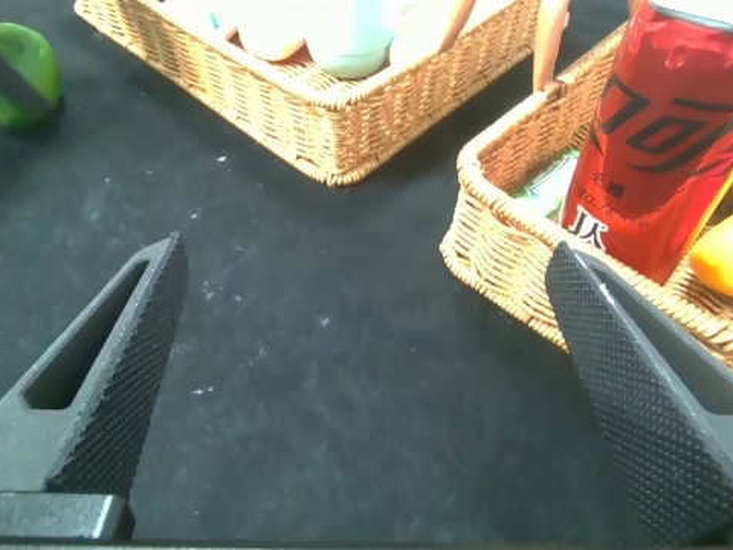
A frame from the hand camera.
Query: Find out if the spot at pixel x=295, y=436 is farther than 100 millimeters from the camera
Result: yes
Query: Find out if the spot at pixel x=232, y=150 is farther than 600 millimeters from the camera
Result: no
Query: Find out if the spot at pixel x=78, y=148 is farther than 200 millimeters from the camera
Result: yes
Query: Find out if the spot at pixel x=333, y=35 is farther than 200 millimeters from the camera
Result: yes
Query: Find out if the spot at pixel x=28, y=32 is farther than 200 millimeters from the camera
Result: yes
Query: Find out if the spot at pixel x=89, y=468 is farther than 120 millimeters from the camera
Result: no
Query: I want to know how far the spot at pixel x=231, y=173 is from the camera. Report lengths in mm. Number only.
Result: 344
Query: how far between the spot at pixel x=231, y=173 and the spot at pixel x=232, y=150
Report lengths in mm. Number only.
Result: 25
